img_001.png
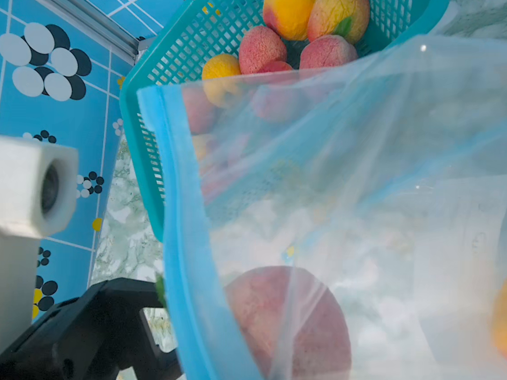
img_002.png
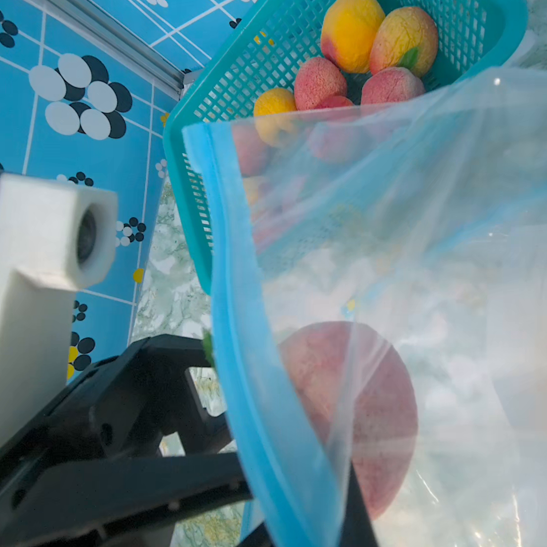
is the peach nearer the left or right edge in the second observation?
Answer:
right
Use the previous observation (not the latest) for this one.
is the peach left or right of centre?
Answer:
right
